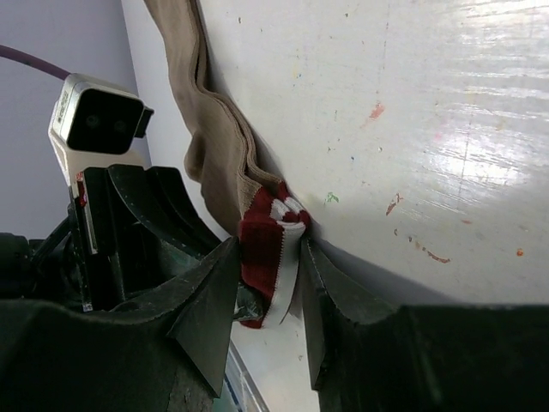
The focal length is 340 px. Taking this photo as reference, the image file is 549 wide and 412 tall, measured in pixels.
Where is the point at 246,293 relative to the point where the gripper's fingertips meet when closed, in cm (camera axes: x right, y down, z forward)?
(-1.1, 2.3, 0.9)

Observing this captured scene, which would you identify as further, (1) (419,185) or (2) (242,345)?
(2) (242,345)

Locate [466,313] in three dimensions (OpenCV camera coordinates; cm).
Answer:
(1.8, 1.1, 3.3)

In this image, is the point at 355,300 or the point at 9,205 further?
the point at 9,205

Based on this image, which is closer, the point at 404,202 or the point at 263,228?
the point at 404,202

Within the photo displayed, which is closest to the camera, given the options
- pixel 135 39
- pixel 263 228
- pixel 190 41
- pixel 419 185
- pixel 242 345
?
pixel 419 185

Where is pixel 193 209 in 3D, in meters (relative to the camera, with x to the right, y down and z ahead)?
(-0.056, 0.004, 0.214)

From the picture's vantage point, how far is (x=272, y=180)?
158mm

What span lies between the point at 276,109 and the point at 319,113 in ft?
0.110

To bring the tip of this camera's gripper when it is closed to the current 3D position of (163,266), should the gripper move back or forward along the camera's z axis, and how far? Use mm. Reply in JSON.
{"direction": "forward", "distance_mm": 41}

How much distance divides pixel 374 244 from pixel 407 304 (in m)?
0.021

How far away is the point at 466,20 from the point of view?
6.9cm

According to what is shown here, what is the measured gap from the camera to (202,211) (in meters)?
0.336

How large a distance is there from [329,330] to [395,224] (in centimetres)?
4.6

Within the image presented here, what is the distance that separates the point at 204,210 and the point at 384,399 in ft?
0.968

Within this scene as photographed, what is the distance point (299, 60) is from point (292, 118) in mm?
23

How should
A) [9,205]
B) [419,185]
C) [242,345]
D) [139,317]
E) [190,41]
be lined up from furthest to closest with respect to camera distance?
1. [9,205]
2. [242,345]
3. [190,41]
4. [419,185]
5. [139,317]

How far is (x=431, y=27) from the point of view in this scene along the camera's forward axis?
76mm

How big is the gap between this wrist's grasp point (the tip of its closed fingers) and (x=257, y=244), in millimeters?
8

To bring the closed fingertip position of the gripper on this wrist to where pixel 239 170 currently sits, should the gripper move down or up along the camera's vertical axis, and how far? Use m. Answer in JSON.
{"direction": "up", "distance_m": 0.035}

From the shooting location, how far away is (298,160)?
142 mm

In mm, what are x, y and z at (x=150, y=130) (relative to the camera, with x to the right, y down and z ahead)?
(-220, -125, 565)

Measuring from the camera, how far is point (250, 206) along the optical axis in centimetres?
15.5

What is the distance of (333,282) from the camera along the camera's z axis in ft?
0.307

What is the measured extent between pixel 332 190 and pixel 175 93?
17.4 centimetres

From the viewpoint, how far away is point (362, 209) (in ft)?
0.369

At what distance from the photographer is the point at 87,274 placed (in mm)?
186
